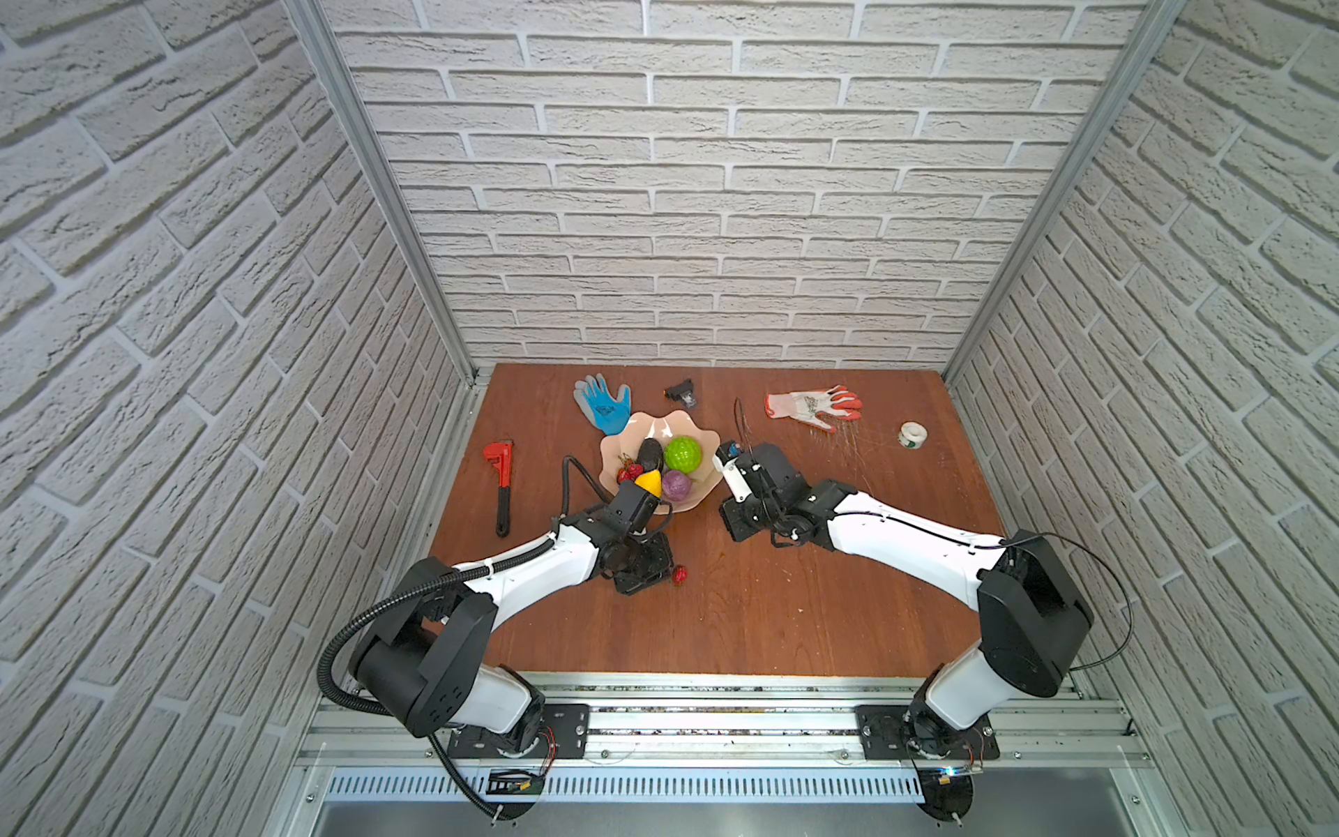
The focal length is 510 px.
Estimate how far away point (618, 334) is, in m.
1.198
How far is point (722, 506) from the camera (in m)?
0.780
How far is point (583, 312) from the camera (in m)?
1.151
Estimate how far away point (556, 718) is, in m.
0.764
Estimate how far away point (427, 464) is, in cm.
109.6
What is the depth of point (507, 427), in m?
1.136
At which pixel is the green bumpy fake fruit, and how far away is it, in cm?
(683, 455), 99.4 cm
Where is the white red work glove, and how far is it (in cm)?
(815, 407), 117.7 cm
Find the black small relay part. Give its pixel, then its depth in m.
(684, 392), 1.187 m
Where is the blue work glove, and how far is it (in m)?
(609, 415), 1.144 m
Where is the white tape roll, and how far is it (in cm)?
(913, 434), 110.5 cm
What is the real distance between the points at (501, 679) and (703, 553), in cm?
43.8
